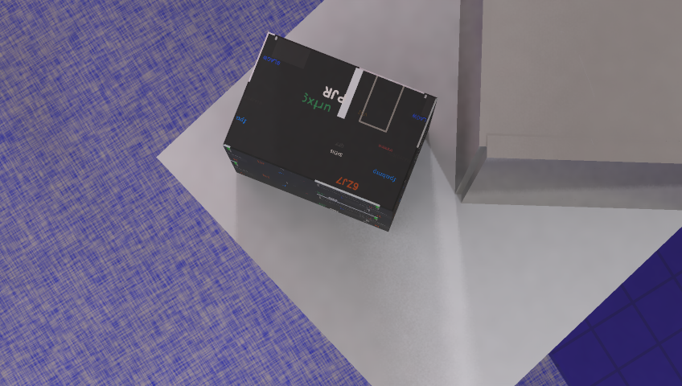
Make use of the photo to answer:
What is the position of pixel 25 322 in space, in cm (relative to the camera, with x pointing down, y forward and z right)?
(10.6, 214.3, -26.0)

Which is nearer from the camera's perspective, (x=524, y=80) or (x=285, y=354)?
(x=524, y=80)

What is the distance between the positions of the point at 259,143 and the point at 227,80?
0.91 meters

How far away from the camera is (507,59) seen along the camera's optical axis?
1.14 m

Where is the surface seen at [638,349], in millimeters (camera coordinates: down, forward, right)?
(84, 1398, 160)

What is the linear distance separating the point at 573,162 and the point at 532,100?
0.03m

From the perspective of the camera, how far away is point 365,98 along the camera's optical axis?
125.5 cm

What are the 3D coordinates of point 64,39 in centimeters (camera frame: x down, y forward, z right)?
(-12.7, 216.1, -22.9)

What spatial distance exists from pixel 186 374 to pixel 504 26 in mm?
1039

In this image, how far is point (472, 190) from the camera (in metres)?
1.32

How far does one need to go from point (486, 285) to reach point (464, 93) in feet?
0.43

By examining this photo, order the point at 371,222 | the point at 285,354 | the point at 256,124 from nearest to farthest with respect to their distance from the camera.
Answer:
the point at 256,124, the point at 371,222, the point at 285,354

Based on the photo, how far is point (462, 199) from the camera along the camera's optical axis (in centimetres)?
139.2

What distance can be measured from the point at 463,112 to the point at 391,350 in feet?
0.50

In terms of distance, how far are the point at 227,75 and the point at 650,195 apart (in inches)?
35.05

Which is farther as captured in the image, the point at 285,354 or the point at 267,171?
the point at 285,354

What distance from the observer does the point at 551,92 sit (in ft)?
3.74

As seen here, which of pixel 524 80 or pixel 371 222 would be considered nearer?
pixel 524 80

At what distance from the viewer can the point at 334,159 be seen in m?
1.25

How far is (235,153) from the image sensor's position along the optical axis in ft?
4.18

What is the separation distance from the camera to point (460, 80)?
1.38 meters

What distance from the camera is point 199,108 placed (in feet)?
7.07

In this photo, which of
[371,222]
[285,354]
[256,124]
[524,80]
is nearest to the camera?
[524,80]
